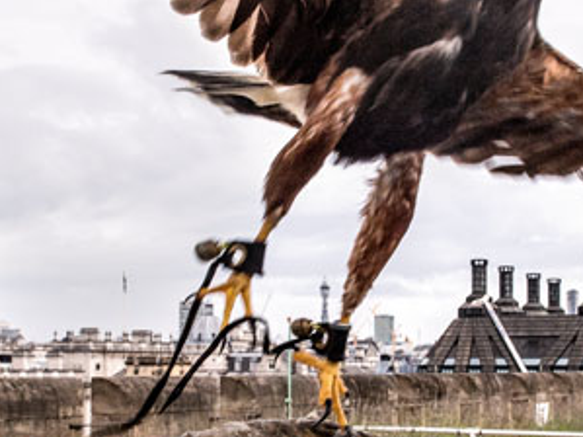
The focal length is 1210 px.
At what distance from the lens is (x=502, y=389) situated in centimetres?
1137

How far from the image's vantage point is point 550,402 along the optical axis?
487 inches

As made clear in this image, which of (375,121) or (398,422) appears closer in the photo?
(375,121)

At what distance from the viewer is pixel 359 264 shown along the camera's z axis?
3366 millimetres

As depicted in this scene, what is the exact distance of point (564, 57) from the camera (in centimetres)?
371

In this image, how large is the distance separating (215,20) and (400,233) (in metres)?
0.82

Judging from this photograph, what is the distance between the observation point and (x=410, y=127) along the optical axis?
3474 mm

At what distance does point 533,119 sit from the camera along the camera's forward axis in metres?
3.74

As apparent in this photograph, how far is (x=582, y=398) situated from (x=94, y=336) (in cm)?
866

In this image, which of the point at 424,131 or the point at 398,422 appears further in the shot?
the point at 398,422

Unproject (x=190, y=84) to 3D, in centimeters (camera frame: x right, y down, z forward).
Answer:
(-30, -41, 372)

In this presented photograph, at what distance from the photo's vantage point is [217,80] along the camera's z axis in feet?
12.0

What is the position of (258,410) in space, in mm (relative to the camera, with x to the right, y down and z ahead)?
(-198, 1193, 7594)

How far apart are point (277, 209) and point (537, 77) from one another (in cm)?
100

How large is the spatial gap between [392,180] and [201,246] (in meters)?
0.62

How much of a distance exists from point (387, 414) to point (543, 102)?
18.7ft

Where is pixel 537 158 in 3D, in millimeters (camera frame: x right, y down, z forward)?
(782, -189, 3781)

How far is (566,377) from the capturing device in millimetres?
13310

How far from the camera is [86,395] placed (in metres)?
6.79

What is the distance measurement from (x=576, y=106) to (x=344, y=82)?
813 millimetres
